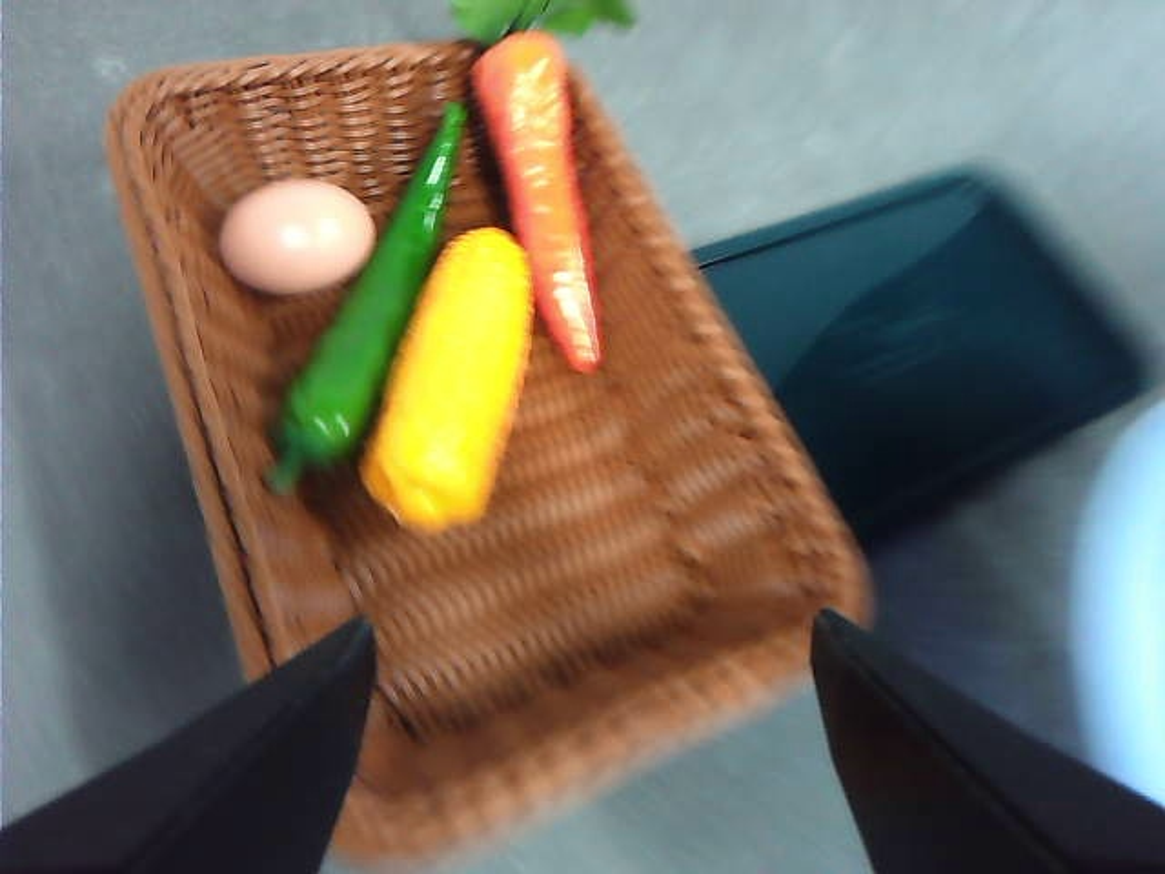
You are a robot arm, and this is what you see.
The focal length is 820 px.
The estimated width of the pale pink egg is 0.060m.
The distance from the pale pink egg near (295, 235) to the basket near (601, 548) is 0.173m.
The 3D distance between the bumpy orange-yellow corn near (452, 399) and the glossy green pepper near (366, 328) comes to 0.053m.
